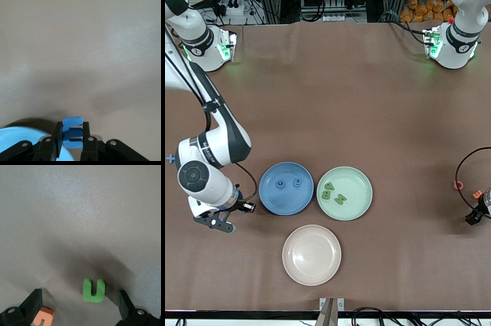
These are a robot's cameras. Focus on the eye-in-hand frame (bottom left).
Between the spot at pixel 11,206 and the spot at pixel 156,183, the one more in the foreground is the spot at pixel 156,183.
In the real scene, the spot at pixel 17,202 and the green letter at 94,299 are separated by 13.5cm, point to point.
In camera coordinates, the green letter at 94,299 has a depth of 13.9cm.
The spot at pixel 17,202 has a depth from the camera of 14.8cm.
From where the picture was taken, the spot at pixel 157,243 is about 13.1cm away.
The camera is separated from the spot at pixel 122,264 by 13.8cm.
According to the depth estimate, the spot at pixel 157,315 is 13.8cm from the camera.
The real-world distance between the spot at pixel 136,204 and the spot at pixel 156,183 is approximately 2.8cm.
